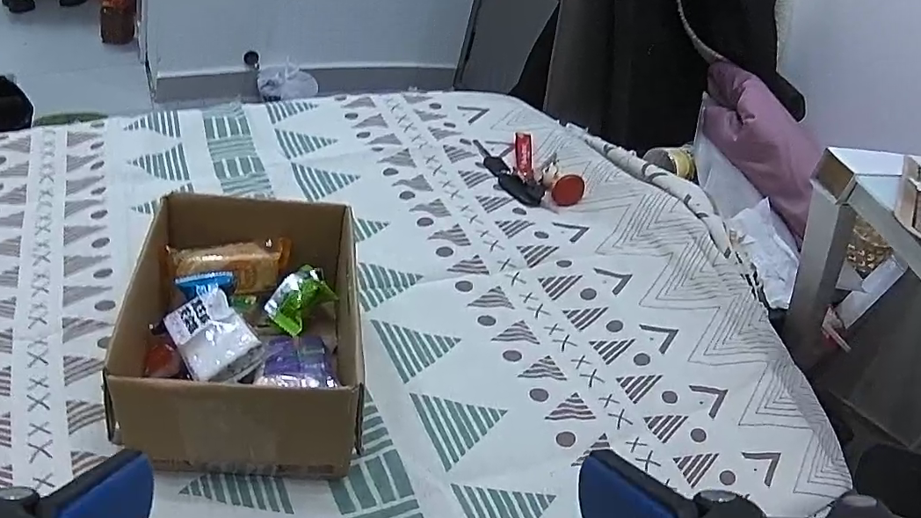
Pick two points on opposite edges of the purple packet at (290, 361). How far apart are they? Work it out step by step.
Real span ≈ 4.4 cm
Endpoints: (264, 361), (332, 363)
Span in pixels = √((332 - 264)² + (363 - 361)²) = 68 px
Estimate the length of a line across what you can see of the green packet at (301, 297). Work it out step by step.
Real span ≈ 5.6 cm
Endpoints: (269, 325), (324, 278)
Span in pixels = √((324 - 269)² + (325 - 278)²) = 72 px
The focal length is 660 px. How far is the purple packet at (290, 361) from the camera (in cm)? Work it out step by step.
Depth = focal length × real span / span in pixels = 660 × 4.4 / 68 = 42.7 cm
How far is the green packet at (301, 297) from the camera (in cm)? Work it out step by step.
Depth = focal length × real span / span in pixels = 660 × 5.6 / 72 = 51.3 cm
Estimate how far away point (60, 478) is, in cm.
39.4
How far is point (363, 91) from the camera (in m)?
1.886
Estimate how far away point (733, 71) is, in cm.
81.0
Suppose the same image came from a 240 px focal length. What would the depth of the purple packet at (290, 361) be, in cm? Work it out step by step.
Depth = focal length × real span / span in pixels = 240 × 4.4 / 68 = 15.5 cm
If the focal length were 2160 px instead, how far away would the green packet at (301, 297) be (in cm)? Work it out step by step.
Depth = focal length × real span / span in pixels = 2160 × 5.6 / 72 = 168.0 cm
